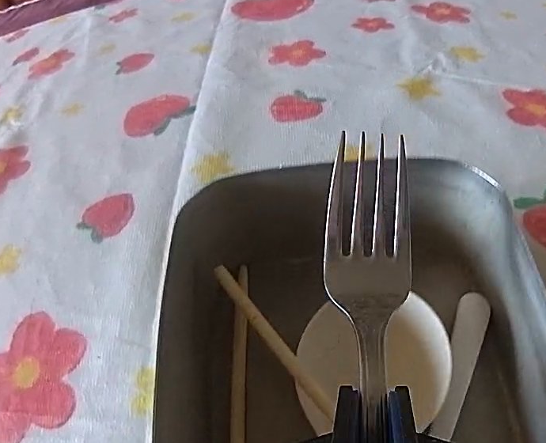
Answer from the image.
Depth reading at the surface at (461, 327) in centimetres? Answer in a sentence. The depth of the surface at (461, 327) is 17.9 centimeters.
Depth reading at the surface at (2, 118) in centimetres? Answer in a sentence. The depth of the surface at (2, 118) is 38.3 centimeters.
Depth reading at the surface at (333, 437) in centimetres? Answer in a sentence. The depth of the surface at (333, 437) is 9.3 centimeters.
